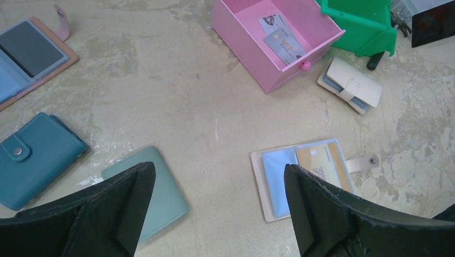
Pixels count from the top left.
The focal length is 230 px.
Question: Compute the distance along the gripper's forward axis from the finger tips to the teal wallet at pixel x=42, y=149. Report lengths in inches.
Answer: 3.7in

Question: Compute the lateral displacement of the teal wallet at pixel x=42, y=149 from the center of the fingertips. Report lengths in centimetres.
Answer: left 23.3cm

